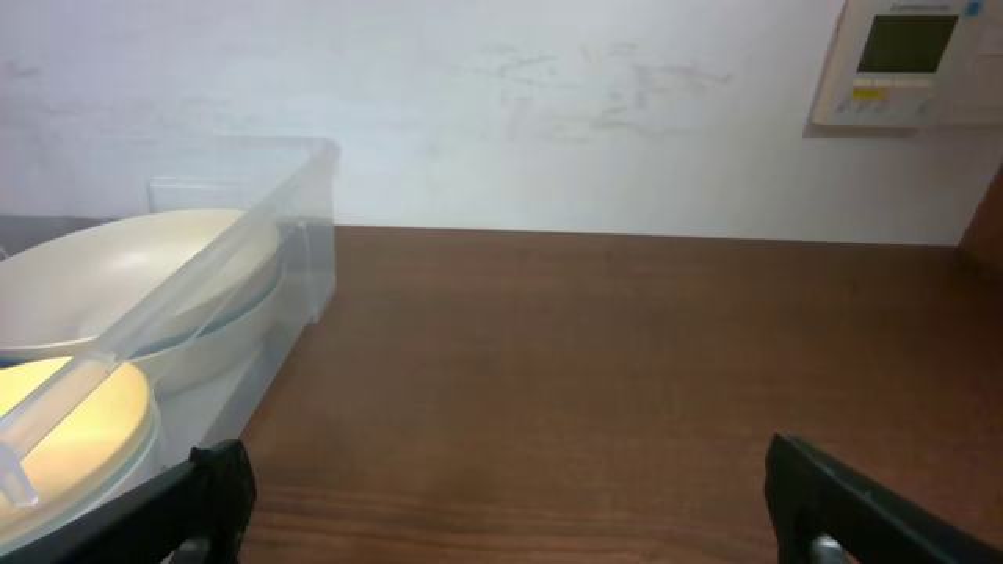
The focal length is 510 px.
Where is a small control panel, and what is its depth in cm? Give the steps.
Pixel: (906, 58)
Edge pixels: (828, 63), (963, 63)
Span in the image = 963 - 828 = 135 px
Real span: about 12.6 cm
Depth = focal length * real span / span in the image = 510 * 12.6 / 135 = 47.6 cm
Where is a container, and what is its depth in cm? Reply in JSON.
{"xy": [298, 220], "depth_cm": 36.7}
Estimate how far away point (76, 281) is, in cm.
39.8
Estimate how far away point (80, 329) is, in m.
0.375
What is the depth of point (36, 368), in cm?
27.6
